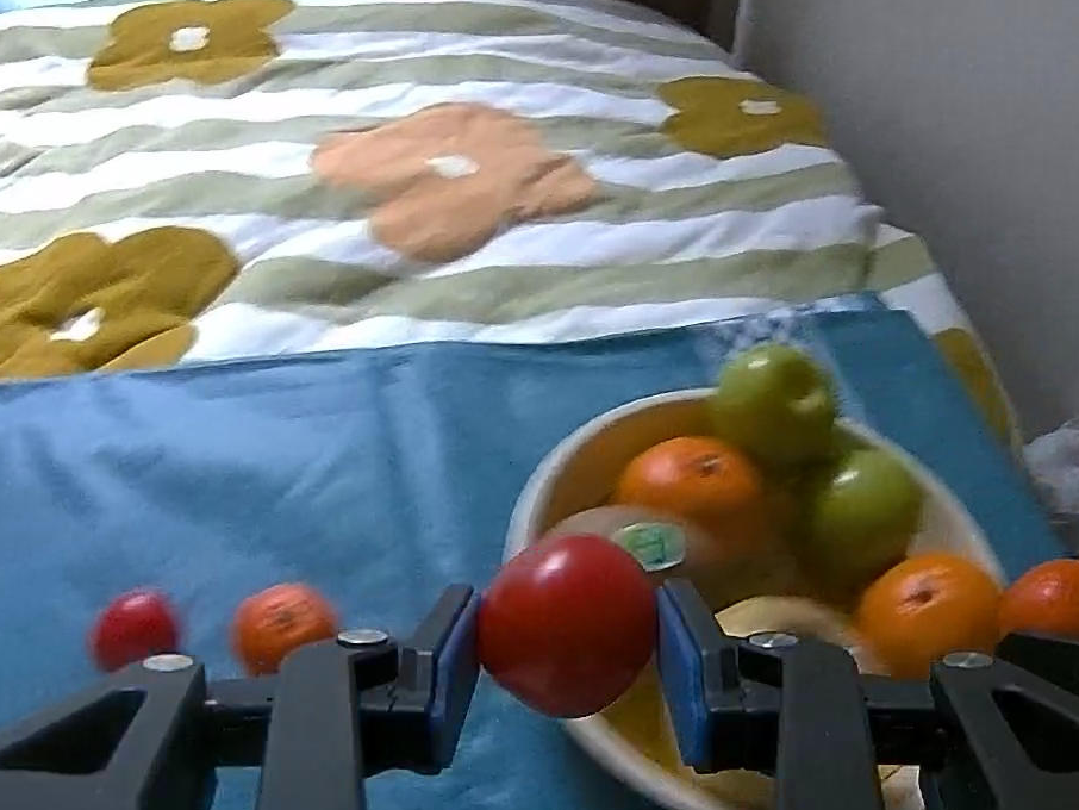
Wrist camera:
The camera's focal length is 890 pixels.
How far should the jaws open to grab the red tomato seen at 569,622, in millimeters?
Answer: approx. 29 mm
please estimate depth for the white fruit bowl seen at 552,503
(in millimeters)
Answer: approx. 332 mm
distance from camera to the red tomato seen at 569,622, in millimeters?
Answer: approx. 140 mm
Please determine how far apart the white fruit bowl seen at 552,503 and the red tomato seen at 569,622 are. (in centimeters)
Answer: approx. 19.2 cm
